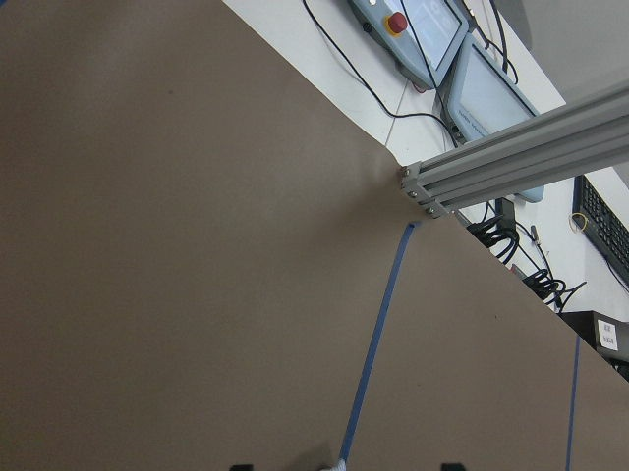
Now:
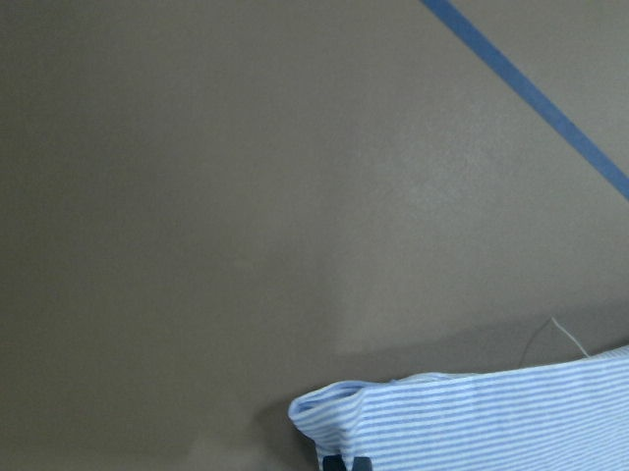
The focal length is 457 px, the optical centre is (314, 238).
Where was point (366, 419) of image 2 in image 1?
out of view
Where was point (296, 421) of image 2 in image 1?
out of view
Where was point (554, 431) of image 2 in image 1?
out of view
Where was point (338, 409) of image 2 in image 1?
out of view
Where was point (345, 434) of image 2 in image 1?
out of view
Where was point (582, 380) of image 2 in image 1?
out of view
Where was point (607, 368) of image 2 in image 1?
out of view
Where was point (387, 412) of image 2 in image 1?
out of view
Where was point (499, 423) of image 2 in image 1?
out of view
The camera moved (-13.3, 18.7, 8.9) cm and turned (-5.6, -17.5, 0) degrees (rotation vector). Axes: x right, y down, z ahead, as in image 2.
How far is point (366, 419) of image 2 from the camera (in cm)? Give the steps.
In image 1: out of view, so can't triangulate
Estimated depth ≈ 17.5 cm
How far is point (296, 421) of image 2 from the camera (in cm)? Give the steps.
In image 1: out of view, so can't triangulate
Estimated depth ≈ 16.5 cm
